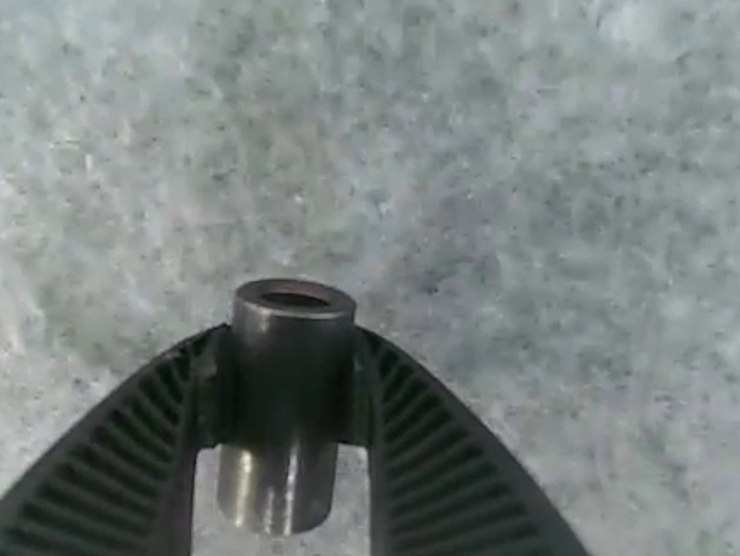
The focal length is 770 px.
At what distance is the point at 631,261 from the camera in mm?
133

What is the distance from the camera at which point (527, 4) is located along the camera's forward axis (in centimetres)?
13.1

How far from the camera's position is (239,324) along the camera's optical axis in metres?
0.118

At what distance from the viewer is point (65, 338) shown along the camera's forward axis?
149 mm

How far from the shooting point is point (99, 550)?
0.275ft

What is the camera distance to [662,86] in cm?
13.0

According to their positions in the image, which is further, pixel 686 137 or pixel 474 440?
pixel 686 137

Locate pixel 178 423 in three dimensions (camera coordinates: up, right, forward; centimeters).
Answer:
(-2.0, -2.6, 10.5)

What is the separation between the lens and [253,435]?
4.63 inches

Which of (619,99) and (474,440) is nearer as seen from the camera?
(474,440)

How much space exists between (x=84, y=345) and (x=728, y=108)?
4.87 inches

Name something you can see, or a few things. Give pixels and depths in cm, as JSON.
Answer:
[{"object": "dark sleeve", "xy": [285, 406], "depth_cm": 11.6}]

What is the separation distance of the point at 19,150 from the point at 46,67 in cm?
1.7

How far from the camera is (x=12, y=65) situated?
0.144 meters

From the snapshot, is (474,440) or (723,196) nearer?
(474,440)

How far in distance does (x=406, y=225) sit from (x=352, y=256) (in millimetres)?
11

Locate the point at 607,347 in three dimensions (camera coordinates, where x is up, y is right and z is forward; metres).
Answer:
(-0.012, 0.041, 0.135)
